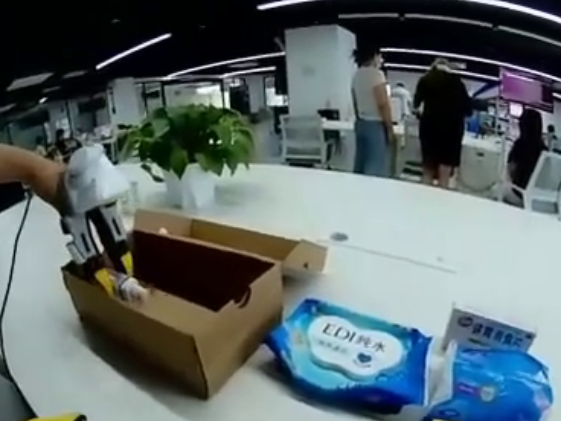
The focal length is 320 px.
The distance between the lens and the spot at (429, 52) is 5312 millimeters.
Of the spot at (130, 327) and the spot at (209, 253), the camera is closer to the spot at (130, 327).
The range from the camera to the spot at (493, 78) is 4818 millimeters.
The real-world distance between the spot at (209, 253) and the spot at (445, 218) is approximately 639 millimeters.
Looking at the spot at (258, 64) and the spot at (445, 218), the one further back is the spot at (258, 64).
